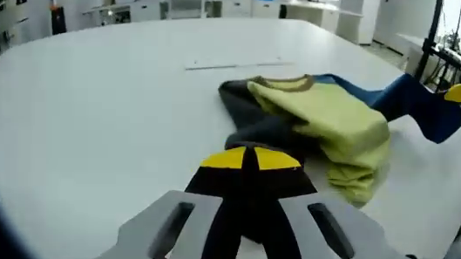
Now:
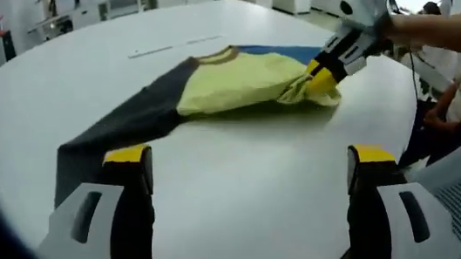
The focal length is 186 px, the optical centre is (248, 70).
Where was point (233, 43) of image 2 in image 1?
[308, 71]
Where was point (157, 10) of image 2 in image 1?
[220, 19]
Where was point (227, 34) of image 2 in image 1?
[296, 59]
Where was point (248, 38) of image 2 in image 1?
[323, 69]
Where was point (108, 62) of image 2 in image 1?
[160, 66]
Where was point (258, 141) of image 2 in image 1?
hidden
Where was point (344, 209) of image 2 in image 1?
out of view
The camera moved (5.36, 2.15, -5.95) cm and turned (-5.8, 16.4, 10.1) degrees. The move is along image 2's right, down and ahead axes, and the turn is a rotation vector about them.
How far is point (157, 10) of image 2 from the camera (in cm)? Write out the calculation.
Same point in image 1: (220, 19)
Lens distortion: too large to triangulate
Estimated depth ~ 88.6 cm
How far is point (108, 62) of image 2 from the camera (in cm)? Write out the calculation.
Same point in image 1: (160, 66)
Lens distortion: too large to triangulate
Estimated depth ~ 40.2 cm
